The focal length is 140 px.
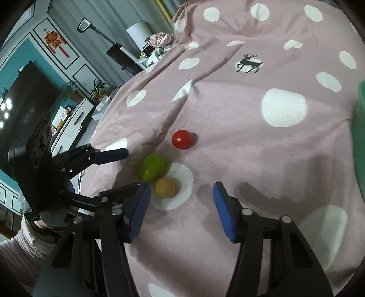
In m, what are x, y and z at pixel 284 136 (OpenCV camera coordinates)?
(0.124, -0.017, 0.139)

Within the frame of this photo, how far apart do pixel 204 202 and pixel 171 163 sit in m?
0.076

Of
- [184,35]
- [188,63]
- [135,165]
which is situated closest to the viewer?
[135,165]

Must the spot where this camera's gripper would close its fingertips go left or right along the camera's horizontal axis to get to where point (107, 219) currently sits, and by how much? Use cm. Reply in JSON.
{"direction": "left", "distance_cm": 4.5}

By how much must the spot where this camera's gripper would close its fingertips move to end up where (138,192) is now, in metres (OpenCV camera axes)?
(-0.035, -0.004, -0.028)

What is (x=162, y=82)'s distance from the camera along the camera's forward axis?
1.188 ft

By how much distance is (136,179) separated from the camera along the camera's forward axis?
7.98 inches

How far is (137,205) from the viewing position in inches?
3.30

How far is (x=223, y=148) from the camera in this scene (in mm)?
177

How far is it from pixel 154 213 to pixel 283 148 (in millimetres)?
181

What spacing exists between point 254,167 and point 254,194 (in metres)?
0.031

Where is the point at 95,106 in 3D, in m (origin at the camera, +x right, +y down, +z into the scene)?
(-1.319, -0.655, 1.727)

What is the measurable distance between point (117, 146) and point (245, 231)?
0.949 ft

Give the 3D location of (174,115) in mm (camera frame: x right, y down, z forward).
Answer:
(-15, -56, 229)

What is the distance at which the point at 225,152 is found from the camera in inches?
6.82

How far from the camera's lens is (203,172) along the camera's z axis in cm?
17.5

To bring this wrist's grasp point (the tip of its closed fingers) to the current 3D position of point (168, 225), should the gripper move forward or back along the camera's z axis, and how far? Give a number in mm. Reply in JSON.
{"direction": "forward", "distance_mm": 26}

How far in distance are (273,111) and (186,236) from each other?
7.60 inches

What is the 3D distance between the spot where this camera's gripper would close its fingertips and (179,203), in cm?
4.9

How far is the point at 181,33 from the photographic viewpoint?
0.429 metres

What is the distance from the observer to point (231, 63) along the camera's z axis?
28.1cm

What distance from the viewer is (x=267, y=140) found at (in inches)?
5.95

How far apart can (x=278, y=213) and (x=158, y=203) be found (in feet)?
0.485

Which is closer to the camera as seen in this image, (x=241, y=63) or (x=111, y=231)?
(x=111, y=231)

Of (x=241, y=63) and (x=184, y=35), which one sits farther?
(x=184, y=35)

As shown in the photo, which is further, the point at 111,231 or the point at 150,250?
the point at 150,250

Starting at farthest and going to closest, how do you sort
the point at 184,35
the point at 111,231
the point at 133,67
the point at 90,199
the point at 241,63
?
the point at 133,67, the point at 184,35, the point at 241,63, the point at 90,199, the point at 111,231
